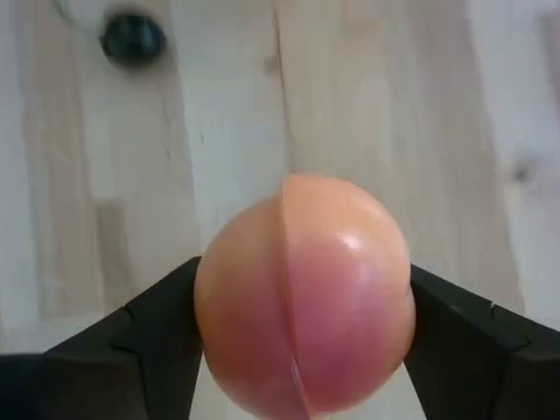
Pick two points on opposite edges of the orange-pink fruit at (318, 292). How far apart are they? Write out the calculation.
Physical span ≈ 4.7 cm
Edges: (199, 322), (408, 271)
Span in the image = √((408 − 199)² + (322 − 271)²) = 215 px
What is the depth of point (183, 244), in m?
0.16
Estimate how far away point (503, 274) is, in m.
0.17
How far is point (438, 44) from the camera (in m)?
0.17
